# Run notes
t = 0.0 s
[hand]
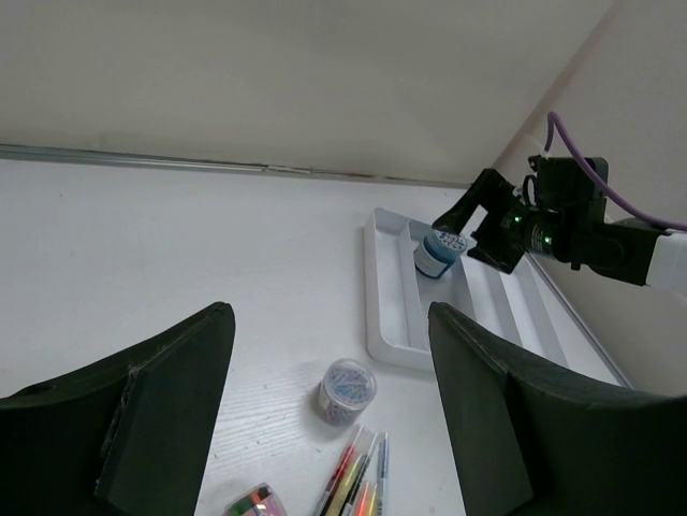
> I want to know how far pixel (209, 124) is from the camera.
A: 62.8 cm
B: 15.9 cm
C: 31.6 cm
A
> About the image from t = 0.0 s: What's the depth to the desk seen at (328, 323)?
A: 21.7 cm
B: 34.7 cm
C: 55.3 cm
C
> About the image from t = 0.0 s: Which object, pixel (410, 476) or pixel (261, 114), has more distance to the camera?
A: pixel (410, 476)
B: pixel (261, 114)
B
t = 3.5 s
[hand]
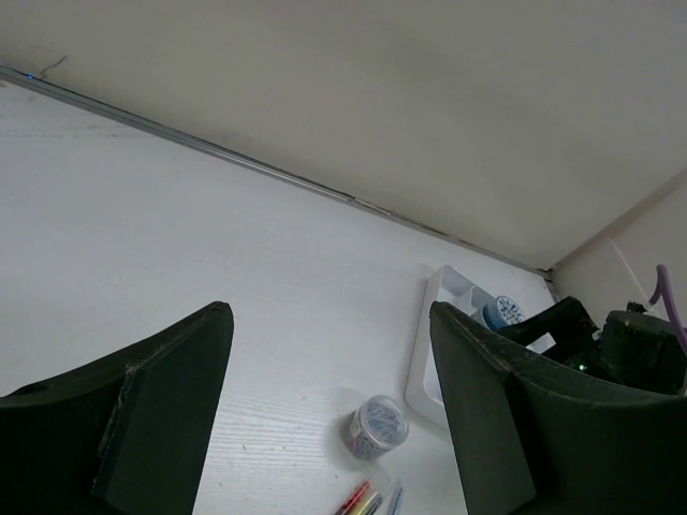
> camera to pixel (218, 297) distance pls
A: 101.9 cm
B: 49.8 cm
B
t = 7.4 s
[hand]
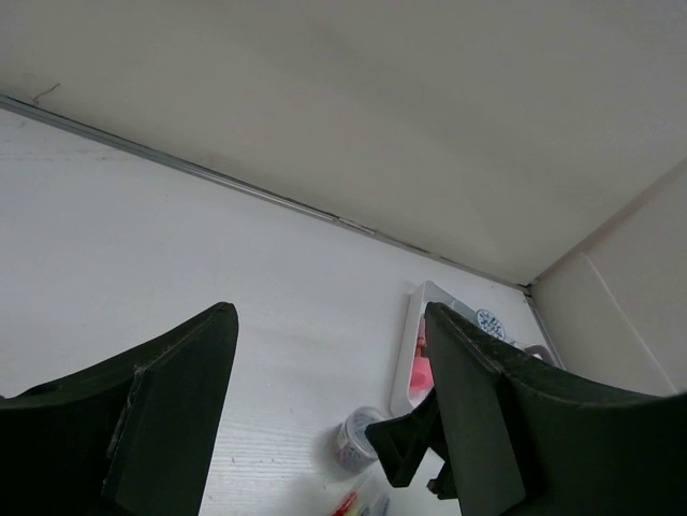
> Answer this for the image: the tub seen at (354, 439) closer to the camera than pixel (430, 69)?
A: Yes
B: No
A
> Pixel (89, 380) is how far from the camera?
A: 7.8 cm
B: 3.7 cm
A
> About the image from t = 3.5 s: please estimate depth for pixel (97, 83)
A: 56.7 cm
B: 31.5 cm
A
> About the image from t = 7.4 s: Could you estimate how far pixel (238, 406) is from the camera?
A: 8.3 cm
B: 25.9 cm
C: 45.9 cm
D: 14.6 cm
C
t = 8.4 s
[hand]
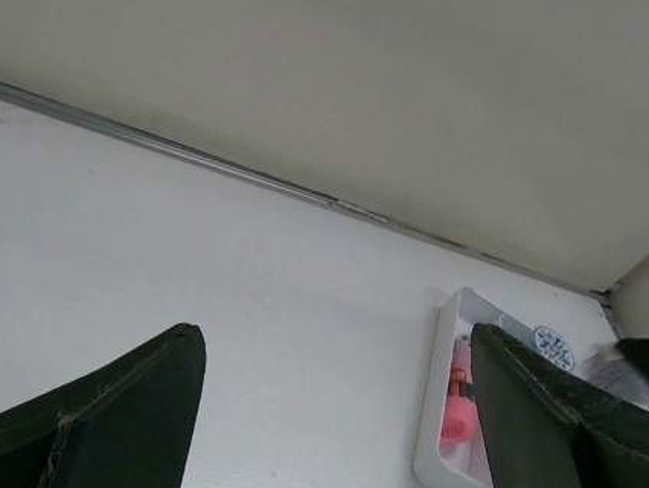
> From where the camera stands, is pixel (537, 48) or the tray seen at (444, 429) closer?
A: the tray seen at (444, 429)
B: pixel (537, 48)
A
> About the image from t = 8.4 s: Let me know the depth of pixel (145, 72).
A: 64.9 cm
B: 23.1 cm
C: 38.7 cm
A
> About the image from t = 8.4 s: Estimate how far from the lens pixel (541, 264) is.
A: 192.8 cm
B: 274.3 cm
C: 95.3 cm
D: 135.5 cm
C
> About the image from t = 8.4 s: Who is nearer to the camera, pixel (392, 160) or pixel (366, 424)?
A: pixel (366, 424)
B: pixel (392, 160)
A
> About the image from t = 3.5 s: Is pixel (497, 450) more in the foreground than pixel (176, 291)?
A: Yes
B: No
A
